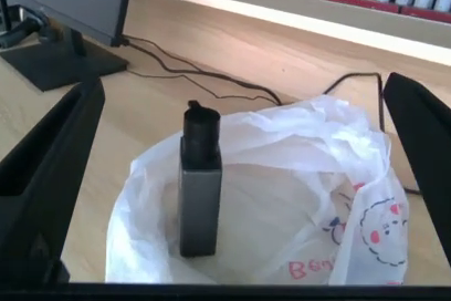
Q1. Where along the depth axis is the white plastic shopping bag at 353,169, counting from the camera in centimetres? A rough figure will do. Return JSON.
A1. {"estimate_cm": 39}

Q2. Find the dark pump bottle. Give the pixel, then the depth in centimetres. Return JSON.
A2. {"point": [200, 184], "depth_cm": 29}

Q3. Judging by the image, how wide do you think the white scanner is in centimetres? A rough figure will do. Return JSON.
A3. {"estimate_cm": null}

